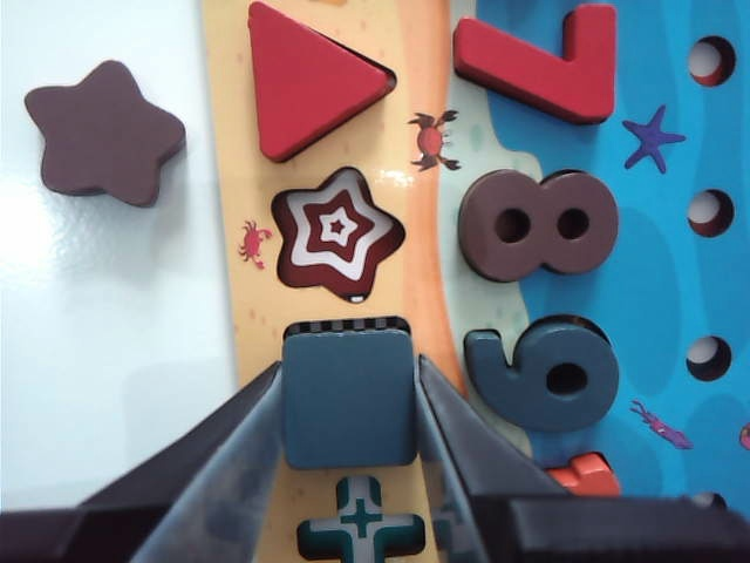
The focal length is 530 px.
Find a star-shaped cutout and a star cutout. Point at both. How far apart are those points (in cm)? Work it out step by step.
Star-shaped cutout: pixel (110, 140), depth ≈ 11.7 cm
Star cutout: pixel (319, 257), depth ≈ 13.5 cm
Difference across the image ≈ 5.0 cm
Depth difference = 13.5 - 11.7 = 1.8 cm
Distance = sqrt(difference across the image^2 + depth difference^2) = sqrt(5.0^2 + 1.8^2) = 5.3 cm
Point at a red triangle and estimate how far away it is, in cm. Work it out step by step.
Location: (313, 82)
Edge pixels: (264, 154), (326, 37)
Span in pixels = sqrt((326 - 264)^2 + (154 - 37)^2) = 132 px
True span ≈ 2.9 cm
Distance from the camera = focal length * true span / span in pixels = 530 * 2.9 / 132 = 11.6 cm
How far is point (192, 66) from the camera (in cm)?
12.9
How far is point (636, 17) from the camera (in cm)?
12.6
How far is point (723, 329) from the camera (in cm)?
13.6
